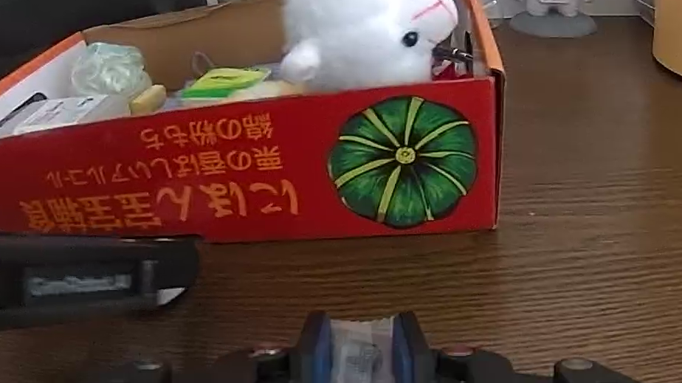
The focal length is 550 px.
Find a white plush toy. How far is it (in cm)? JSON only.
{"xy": [361, 25], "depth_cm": 18.4}
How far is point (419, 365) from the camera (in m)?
0.099
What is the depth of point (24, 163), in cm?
23.4
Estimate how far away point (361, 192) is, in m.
0.227
